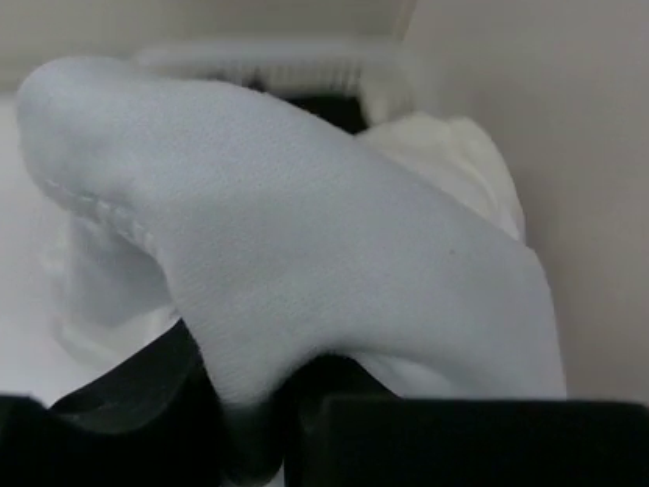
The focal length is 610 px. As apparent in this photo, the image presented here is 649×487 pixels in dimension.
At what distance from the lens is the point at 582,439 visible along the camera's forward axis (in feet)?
0.113

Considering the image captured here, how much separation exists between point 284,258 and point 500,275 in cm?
4.5

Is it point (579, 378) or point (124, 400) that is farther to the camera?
point (579, 378)

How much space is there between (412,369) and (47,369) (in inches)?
20.19

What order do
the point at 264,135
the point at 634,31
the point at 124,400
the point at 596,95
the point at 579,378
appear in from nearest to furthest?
the point at 124,400 < the point at 264,135 < the point at 634,31 < the point at 596,95 < the point at 579,378

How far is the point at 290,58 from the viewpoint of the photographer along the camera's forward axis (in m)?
0.569

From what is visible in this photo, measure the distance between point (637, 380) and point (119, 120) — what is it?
27.8cm

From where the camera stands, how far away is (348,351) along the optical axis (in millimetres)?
96

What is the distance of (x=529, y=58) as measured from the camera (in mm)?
364

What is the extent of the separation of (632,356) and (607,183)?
0.268 feet

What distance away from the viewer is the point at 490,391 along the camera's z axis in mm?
112

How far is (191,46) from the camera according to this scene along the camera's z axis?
56.9 centimetres

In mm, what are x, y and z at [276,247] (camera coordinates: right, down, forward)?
(-7, 1, 92)

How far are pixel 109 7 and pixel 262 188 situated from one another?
0.490 meters

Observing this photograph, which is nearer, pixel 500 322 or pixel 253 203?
pixel 253 203

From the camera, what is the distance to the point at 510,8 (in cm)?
38.1

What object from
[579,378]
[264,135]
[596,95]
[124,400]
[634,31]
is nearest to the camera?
[124,400]

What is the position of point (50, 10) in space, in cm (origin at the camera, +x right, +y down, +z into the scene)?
(-23.5, -20.0, 49.8)

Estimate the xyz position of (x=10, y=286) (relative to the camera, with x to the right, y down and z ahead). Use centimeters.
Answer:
(-29.4, 4.1, 55.4)

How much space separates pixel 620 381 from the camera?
0.306 m

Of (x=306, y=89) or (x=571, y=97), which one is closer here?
(x=571, y=97)

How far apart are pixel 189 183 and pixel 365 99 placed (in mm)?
490

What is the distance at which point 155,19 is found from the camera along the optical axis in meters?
0.528
